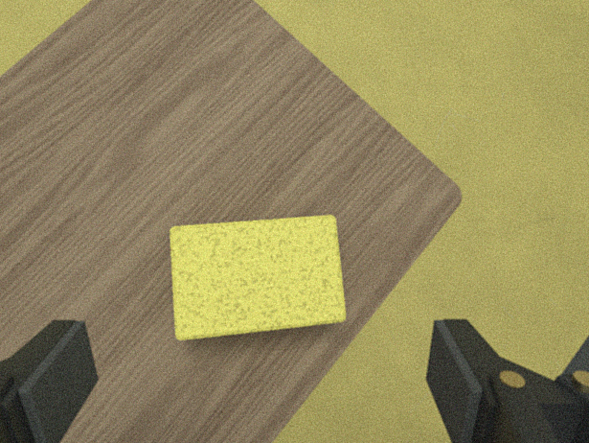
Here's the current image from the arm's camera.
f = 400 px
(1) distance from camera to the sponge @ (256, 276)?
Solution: 22.3 cm
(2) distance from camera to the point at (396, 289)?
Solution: 27.5 cm
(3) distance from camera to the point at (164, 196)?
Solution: 25.9 cm
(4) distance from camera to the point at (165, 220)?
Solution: 25.7 cm
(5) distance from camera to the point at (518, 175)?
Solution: 29.9 cm
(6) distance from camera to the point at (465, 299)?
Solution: 28.1 cm
